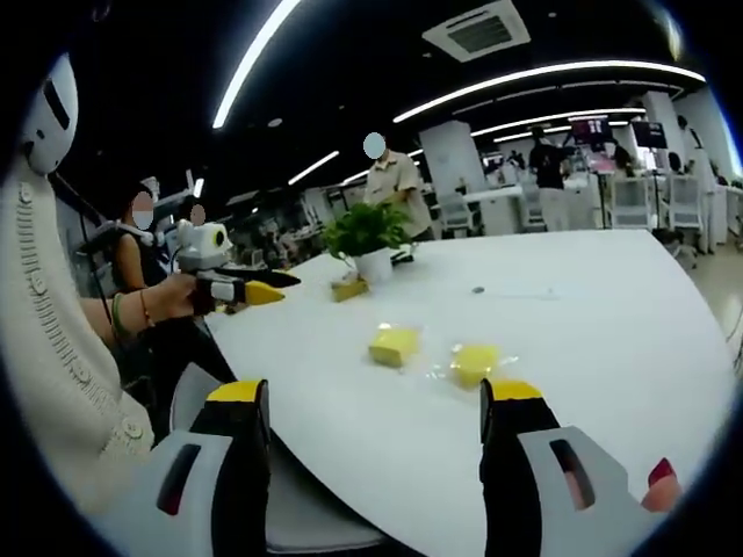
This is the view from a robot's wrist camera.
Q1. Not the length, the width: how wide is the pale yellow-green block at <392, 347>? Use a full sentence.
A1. To grasp the pale yellow-green block at <392, 347>, the gripper must open about 0.095 m.

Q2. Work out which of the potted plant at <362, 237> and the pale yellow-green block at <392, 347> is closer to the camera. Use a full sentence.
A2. Comparing the potted plant at <362, 237> and the pale yellow-green block at <392, 347>, the smaller distance from the camera belongs to the pale yellow-green block.

